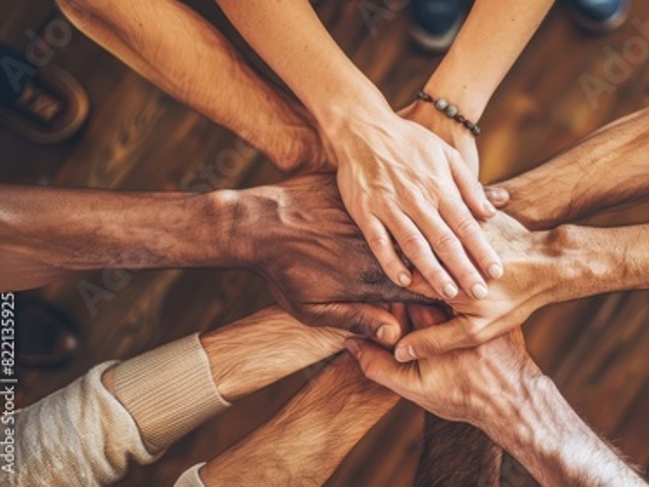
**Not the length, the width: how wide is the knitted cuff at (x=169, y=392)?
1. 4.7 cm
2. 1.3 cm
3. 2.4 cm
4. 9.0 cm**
4.

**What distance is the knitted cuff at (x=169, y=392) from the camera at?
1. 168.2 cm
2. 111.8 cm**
2.

